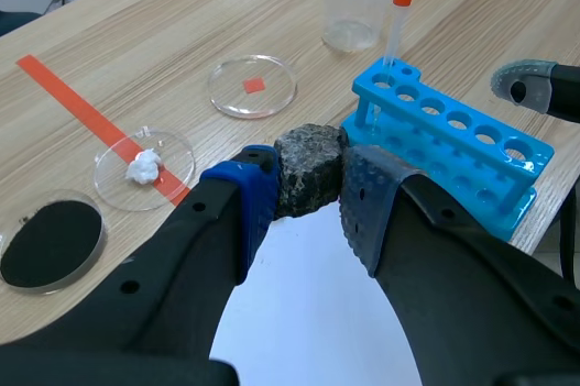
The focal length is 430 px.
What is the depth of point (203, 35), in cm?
51.0
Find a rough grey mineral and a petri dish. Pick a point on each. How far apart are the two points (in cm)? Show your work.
Rough grey mineral: at (309, 152), depth ≈ 14.4 cm
Petri dish: at (253, 86), depth ≈ 45.0 cm
Difference across the image ≈ 7.8 cm
Depth difference = 45.0 - 14.4 = 30.6 cm
Total distance = sqrt(difference across the image^2 + depth difference^2) = sqrt(7.8^2 + 30.6^2) = 31.6 cm
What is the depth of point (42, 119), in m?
0.433
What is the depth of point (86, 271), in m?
0.327
